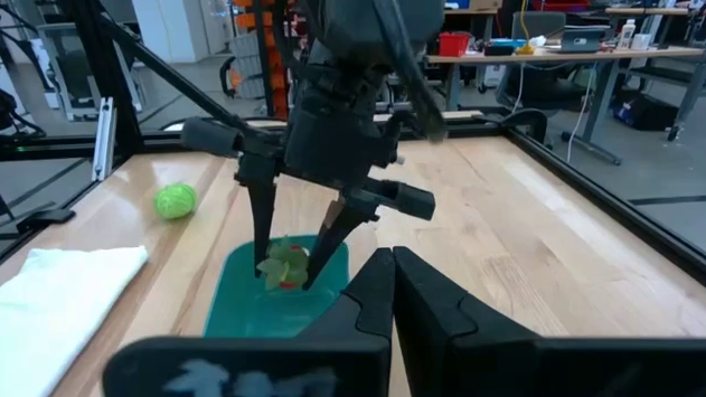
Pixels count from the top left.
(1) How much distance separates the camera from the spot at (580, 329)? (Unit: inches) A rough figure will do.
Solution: 12 inches
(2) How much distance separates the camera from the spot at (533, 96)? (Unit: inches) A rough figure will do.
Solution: 109 inches
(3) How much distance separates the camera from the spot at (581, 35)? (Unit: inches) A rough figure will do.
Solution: 88 inches
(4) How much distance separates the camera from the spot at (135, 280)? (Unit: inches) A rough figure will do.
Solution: 15 inches
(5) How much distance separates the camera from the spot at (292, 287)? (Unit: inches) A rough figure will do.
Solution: 11 inches
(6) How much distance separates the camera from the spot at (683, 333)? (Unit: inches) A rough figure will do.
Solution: 12 inches
